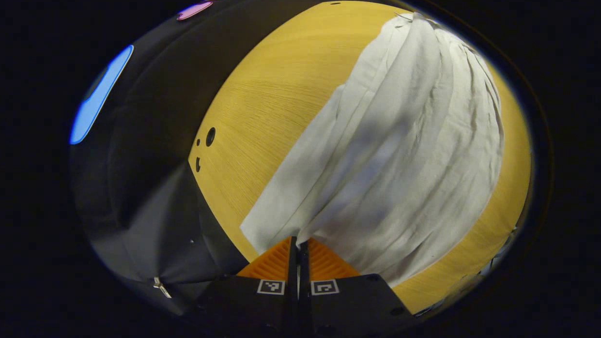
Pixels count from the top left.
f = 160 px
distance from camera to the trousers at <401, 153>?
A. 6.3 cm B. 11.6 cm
B
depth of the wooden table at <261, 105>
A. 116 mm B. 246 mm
B
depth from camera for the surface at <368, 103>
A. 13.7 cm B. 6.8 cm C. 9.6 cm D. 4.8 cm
A
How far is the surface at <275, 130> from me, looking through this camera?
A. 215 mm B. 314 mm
A
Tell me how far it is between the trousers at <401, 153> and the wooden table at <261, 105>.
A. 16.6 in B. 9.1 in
B
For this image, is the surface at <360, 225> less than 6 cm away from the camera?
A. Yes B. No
B
